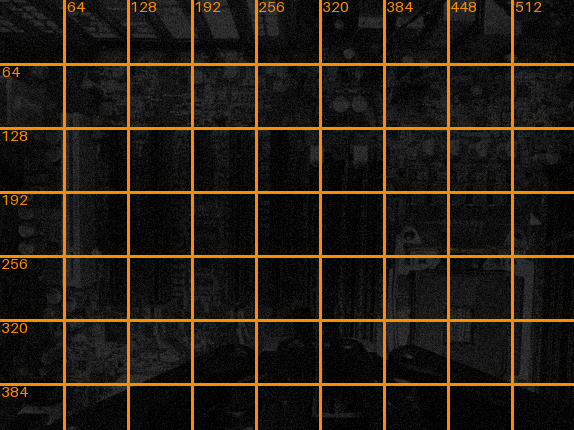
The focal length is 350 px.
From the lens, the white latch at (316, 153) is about 16.6 centimetres away.
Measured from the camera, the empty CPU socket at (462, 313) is 18.5 centimetres away.
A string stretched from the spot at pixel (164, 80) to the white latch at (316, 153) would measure 9.0 centimetres.
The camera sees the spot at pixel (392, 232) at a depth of 18.5 centimetres.
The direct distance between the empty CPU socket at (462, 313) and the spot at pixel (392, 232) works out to 5.7 centimetres.
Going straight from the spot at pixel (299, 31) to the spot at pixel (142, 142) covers 10.0 centimetres.
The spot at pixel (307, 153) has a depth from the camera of 18.4 centimetres.
